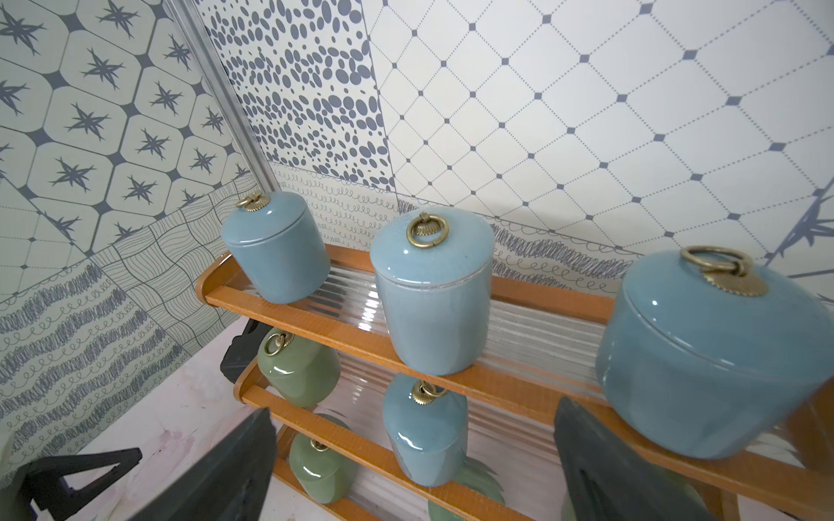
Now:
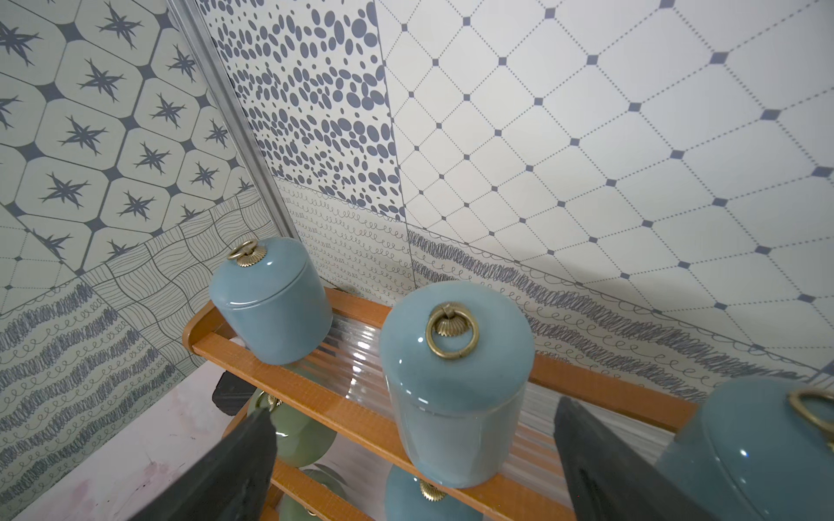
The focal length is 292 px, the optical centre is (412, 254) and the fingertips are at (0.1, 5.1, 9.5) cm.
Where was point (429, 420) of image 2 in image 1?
[409, 299]
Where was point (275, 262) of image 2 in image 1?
[277, 209]
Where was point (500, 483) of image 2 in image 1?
[476, 370]
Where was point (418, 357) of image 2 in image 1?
[401, 252]
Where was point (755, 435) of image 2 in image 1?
[662, 289]
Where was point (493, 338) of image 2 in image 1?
[460, 233]
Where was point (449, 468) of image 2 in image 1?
[432, 357]
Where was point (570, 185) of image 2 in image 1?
[537, 137]
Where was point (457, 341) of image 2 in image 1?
[431, 237]
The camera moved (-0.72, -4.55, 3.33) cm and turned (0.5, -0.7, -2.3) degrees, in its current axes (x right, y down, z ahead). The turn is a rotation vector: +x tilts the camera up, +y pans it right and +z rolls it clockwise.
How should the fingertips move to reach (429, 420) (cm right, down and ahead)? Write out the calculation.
Match in image 1: (409, 299)
Lens distortion: small
Corrected for the turn = (409, 299) rotated by (-0.5, 0.7, 2.3) degrees = (411, 302)
Disparity in y = 302 - 420 = -118 px
Pixels from centre = 302 - 254 = 48 px
Depth = (focal length * move down - pixels from centre * move ahead) / disparity = (292 * (-4.55) - 48 * 3.33) / (-118) = (-1328.6 - 159.84) / (-118) = -1488.44 / (-118) = 12.6 cm
Right of the camera ~ 0.7 cm
Down from the camera ~ 6.7 cm
From the fingertips = (right, down, depth) - fingertips = (0.7, 6.7, 12.6) - (0.1, 5.1, 9.5) = (0.6, 1.6, 3.1) cm
Between the fingers? no
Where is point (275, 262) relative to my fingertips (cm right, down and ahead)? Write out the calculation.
Match in image 1: (277, 209)
Lens distortion: small
Corrected for the turn = (277, 209) rotated by (-0.5, 0.7, 2.3) degrees = (283, 207)
Disparity in y = 207 - 262 = -55 px
Pixels from centre = 207 - 254 = -47 px
Depth = (focal length * move down - pixels from centre * move ahead) / disparity = (292 * (-4.55) - (-47) * 3.33) / (-55) = (-1328.6 - (-156.51)) / (-55) = -1172.09 / (-55) = 21.3 cm
Right of the camera = (x - centre x) * depth / focal length = (275 - 412) * 21.3 / 292 = -10.0 cm
Down from the camera = (y - centre y) * depth / focal length = (262 - 254) * 21.3 / 292 = 0.6 cm
From the fingertips = (right, down, depth) - fingertips = (-10.0, 0.6, 21.3) - (0.1, 5.1, 9.5) = (-10.1, -4.5, 11.8) cm
Between the fingers? no
